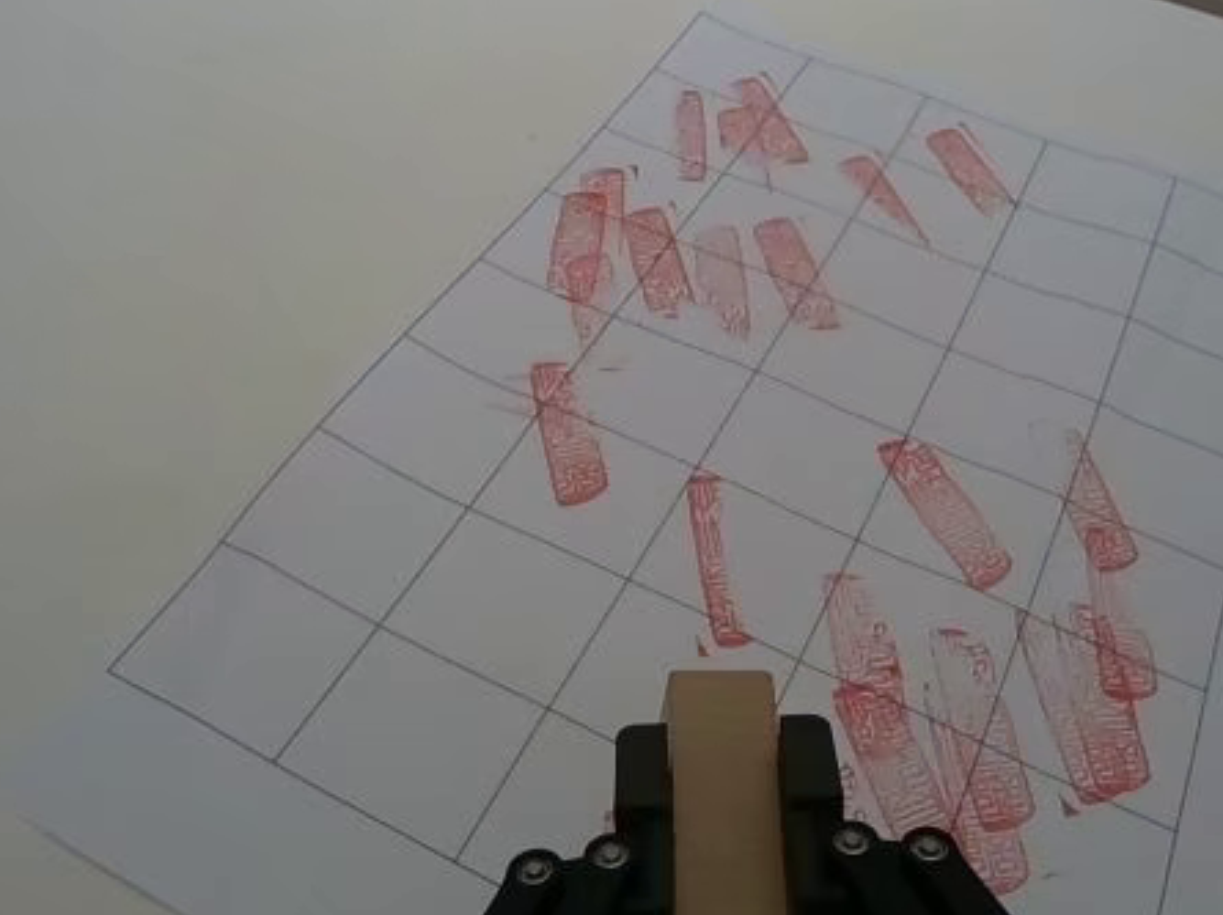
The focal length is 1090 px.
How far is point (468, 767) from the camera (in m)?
0.207
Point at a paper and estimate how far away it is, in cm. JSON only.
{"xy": [853, 386], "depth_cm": 26.2}
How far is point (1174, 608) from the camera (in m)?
0.235
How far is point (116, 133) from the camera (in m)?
0.294
